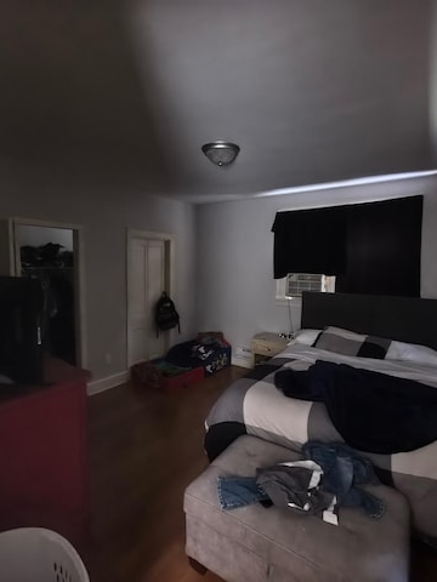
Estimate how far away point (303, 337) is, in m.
3.520
